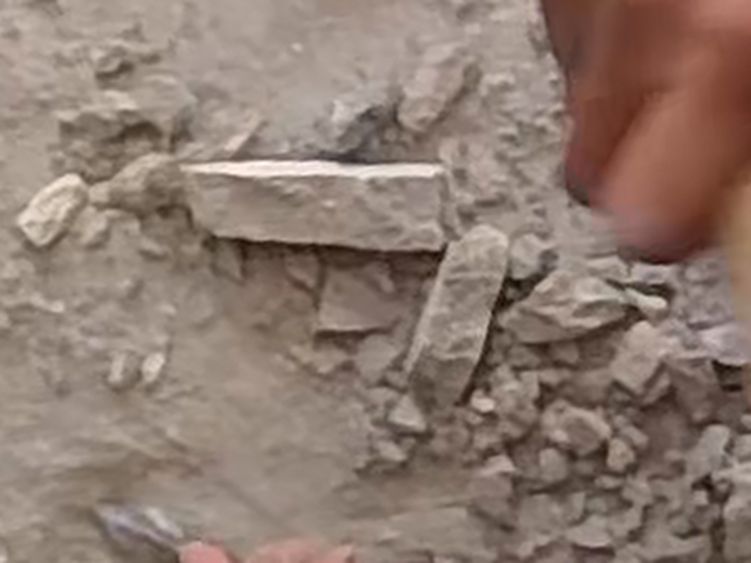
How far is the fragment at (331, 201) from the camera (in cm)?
56.8
